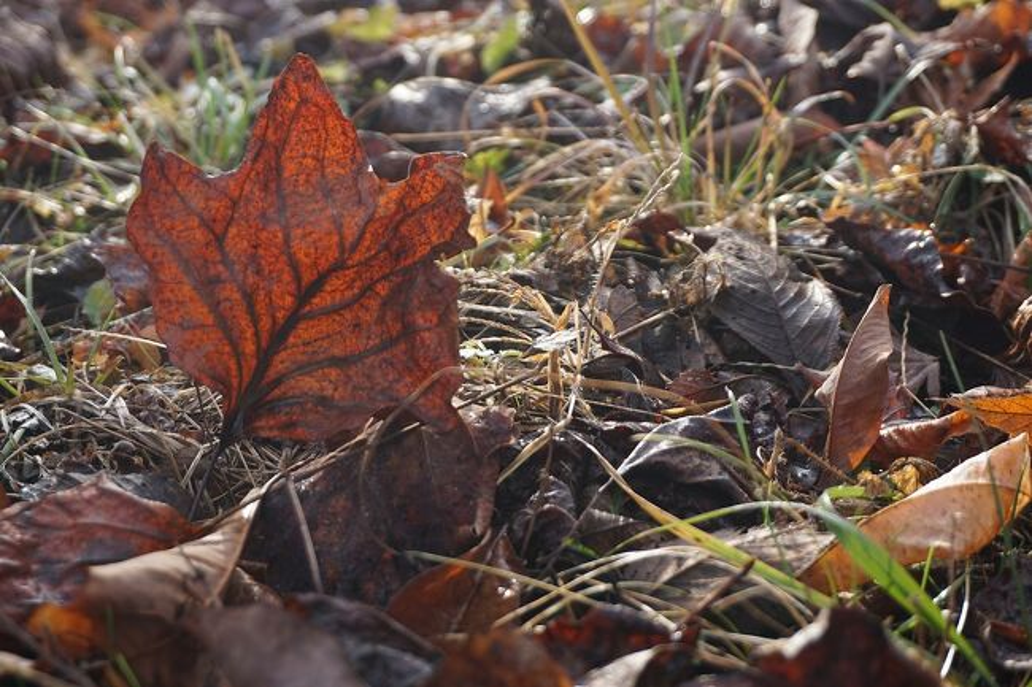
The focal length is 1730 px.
### How far do you reckon the dark wet leaf at (385, 511) is from the maple leaf stem at (215, 457)? In inches, please. Round it. Number only.
2

### I need the actual distance from the spot at (231, 289) to the pale beige leaf at (940, 516), not the on-screen one. In inches, please. Round it. Number only.
7

### How far does the camera sit from the spot at (75, 525)? In inches, please. Round it. Number only.
16

### Estimate depth: the pale beige leaf at (940, 516). In inches, please. Round it. Number only.
16

### Checking: how far is the maple leaf stem at (215, 457) from my camera right now? In inches, please. Round it. Number only.
17

### The spot at (231, 289) is how far from the camera? In inches, please. Round it. Number only.
17

### Let me know the depth of the dark wet leaf at (385, 511). In inches, please. Round it. Number only.
17

### I want to know how far the spot at (286, 379) is from the camera. In inches, please. Round it. Number only.
17

